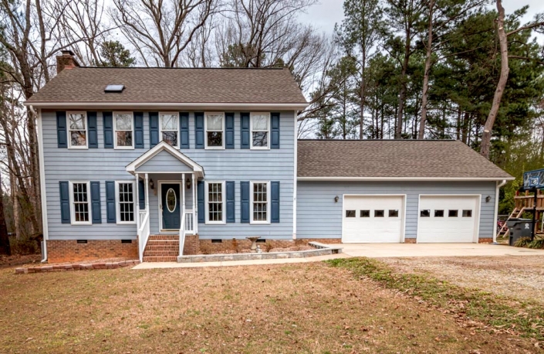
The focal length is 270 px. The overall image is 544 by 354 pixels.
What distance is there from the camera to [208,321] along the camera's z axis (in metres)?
4.10

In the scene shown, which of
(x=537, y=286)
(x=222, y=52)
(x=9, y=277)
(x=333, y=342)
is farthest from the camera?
(x=222, y=52)

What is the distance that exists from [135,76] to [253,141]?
6009 mm

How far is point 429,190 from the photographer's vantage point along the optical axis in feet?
35.9

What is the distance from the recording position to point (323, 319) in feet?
13.4

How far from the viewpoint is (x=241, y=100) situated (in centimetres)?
983

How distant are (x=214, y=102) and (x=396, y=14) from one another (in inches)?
582

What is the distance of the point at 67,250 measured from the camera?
979 centimetres

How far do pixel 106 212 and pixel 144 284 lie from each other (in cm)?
504

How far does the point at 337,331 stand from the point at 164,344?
225cm

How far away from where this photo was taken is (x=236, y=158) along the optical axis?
10062mm

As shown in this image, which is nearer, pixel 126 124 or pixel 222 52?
pixel 126 124

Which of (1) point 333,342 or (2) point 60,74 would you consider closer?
(1) point 333,342

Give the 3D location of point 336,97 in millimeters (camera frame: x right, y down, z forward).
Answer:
(4594, -5673, 19703)

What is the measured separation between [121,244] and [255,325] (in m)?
7.87

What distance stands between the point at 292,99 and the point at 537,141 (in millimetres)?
18129

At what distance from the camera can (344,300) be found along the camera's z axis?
4.81 m

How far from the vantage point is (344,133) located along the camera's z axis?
2241cm

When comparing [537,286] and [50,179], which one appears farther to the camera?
[50,179]

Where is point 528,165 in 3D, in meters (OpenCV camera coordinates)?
(14.22, -0.66, 15.24)

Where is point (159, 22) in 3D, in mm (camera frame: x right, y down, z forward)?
(-7056, -9641, 17203)

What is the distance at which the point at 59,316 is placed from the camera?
173 inches

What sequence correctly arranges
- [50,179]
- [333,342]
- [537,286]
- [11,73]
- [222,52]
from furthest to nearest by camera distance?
[222,52] > [11,73] > [50,179] > [537,286] > [333,342]
